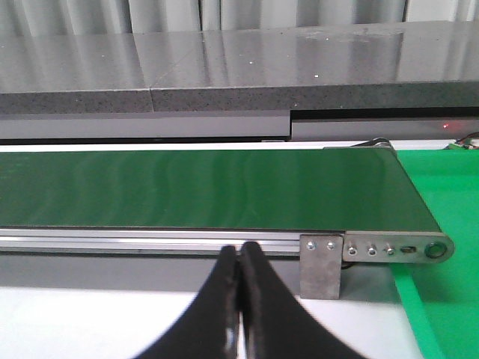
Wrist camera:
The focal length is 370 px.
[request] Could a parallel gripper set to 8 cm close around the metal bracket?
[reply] yes
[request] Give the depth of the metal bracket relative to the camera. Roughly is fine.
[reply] approximately 31 cm
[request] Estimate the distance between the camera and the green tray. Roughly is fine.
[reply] approximately 40 cm
